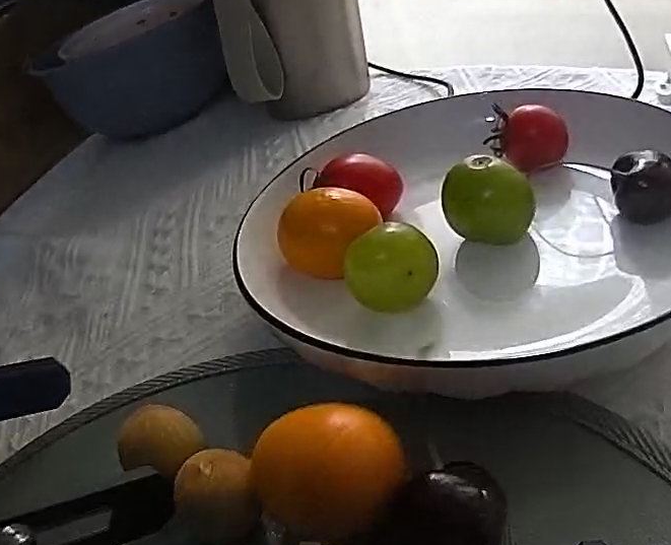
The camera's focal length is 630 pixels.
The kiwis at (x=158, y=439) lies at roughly 6 in from the camera.
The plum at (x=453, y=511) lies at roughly 5 in from the camera.
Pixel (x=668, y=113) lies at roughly 9 in from the camera.
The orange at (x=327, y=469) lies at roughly 5 in from the camera.
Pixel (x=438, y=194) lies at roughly 10 in from the camera.
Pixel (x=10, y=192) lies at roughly 17 in from the camera.
